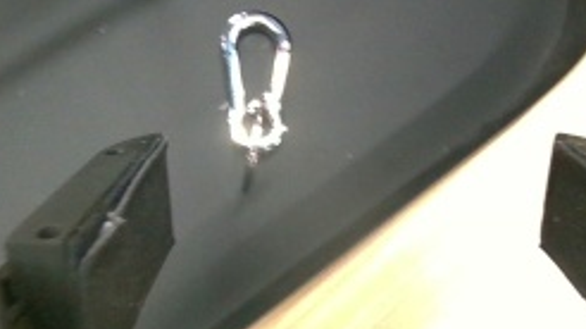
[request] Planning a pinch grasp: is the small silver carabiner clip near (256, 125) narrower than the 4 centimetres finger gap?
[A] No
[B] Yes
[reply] B
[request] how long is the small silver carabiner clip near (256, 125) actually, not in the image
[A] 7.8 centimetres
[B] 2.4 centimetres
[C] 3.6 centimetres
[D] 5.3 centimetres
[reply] D
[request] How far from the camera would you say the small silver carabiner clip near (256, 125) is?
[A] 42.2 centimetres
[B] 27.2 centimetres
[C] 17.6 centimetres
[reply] C
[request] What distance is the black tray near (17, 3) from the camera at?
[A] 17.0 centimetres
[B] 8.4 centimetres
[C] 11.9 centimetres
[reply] A
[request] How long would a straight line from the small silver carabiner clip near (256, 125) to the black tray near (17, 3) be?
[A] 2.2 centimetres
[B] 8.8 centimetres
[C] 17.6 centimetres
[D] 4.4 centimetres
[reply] B
